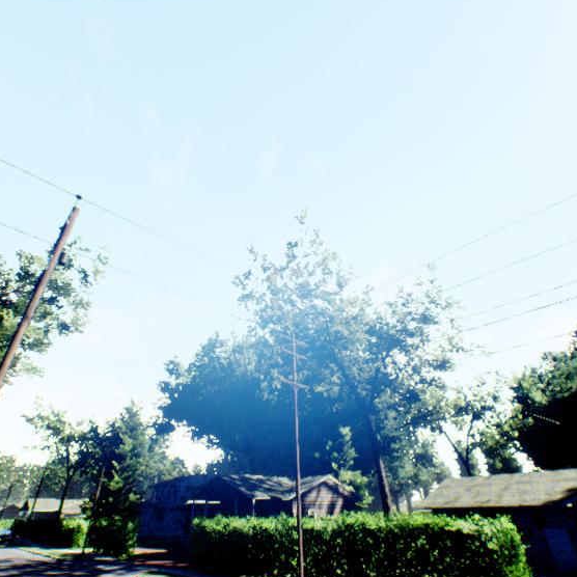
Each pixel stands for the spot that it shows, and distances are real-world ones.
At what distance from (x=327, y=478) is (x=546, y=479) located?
66.0 ft

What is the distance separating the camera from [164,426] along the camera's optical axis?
65084 mm

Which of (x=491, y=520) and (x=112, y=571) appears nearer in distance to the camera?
(x=491, y=520)

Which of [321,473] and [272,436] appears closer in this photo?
[321,473]

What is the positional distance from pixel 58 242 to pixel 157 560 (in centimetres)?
2890

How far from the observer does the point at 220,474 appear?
32137 millimetres

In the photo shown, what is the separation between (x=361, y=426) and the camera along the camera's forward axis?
198 ft

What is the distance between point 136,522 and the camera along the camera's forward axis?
3043 centimetres

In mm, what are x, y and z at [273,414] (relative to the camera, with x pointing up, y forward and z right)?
(-19966, 50697, -2414)

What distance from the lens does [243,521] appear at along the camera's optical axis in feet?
62.9

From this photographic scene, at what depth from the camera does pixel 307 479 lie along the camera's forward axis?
117 ft

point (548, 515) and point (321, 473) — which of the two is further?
point (321, 473)

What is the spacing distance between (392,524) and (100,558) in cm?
2788

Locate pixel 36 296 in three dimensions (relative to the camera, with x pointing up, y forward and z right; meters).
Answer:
(-0.29, 9.31, -7.22)

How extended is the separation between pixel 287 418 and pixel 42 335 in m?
44.3

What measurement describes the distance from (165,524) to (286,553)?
5273cm

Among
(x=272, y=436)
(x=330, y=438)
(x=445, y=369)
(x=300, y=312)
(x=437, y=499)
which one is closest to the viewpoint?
(x=437, y=499)

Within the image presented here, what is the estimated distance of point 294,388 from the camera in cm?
1724

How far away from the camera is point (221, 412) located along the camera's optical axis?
57.2m

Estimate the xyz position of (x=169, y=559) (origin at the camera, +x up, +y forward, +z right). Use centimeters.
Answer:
(-2302, 2667, -1003)

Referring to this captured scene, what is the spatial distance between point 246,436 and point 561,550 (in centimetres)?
4919

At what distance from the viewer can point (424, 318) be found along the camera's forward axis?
1424 inches

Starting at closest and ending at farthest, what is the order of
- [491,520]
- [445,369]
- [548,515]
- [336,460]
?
[491,520] → [548,515] → [445,369] → [336,460]
